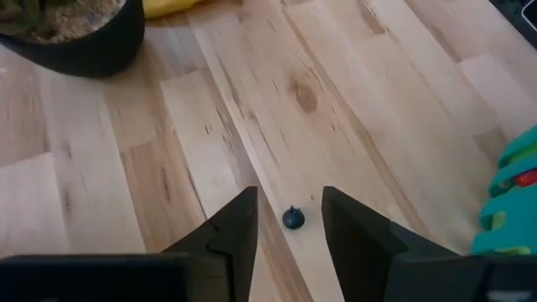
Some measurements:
Question: Estimate the small dark ball's real width, not how big it looks in the image.
Answer: 1.4 centimeters

Question: In this picture, how far from the camera is the big plant pot at (94, 55)?
Answer: 18.9 centimeters

Question: Tell me the distance from the camera to the small dark ball.
Answer: 18.4 centimeters

